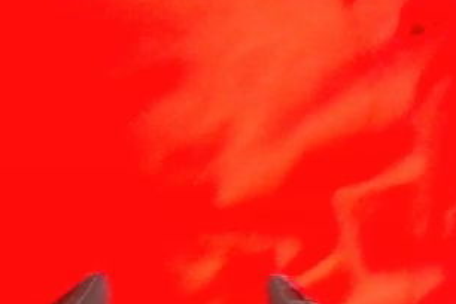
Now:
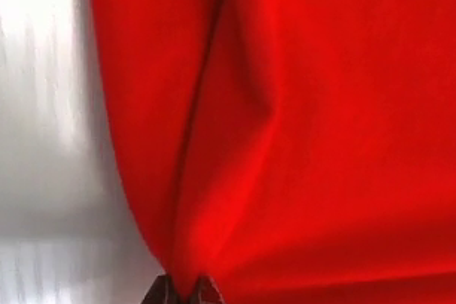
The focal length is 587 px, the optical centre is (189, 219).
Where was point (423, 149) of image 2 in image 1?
out of view
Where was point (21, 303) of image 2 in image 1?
out of view
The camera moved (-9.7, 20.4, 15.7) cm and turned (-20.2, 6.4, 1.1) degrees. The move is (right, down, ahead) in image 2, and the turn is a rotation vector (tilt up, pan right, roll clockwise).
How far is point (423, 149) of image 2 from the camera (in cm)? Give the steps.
Same point in image 1: out of view, so can't triangulate
Depth: about 18.2 cm
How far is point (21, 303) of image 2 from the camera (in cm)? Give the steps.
Same point in image 1: out of view, so can't triangulate
Depth: about 14.4 cm
